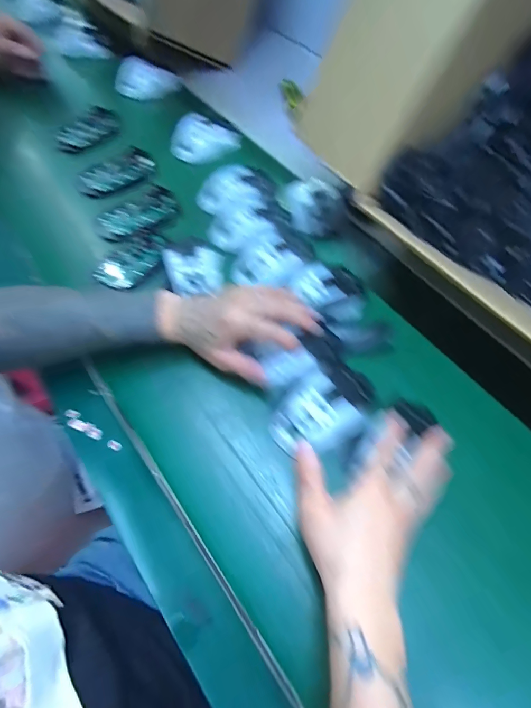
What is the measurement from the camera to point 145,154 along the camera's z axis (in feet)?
1.936

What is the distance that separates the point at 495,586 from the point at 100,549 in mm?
605

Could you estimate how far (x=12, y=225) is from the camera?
2.185 ft

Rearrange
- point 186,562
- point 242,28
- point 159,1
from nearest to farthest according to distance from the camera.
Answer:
point 186,562 → point 159,1 → point 242,28

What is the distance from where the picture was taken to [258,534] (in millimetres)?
332

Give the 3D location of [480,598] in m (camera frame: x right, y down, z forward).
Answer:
(0.360, 0.411, 0.543)

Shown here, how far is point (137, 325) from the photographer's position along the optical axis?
1.283 feet

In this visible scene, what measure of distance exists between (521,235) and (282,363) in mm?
286

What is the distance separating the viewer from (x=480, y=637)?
526mm

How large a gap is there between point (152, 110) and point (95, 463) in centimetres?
65.7

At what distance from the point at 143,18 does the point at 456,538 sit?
1.174 meters

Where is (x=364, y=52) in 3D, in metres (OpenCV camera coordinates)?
(0.108, -0.321, 0.402)

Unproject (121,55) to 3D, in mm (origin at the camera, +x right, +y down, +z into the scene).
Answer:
(-269, -561, 748)

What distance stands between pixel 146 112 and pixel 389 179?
558mm

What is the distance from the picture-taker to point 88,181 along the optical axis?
0.582 metres

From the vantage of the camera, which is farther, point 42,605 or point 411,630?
point 411,630

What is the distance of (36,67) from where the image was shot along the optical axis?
0.722 m

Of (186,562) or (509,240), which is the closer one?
(186,562)

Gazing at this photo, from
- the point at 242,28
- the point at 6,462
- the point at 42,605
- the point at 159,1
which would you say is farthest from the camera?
the point at 242,28

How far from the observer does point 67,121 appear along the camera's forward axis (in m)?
0.665

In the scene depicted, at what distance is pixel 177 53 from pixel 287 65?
9.51 inches

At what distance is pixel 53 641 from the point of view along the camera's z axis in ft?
0.804
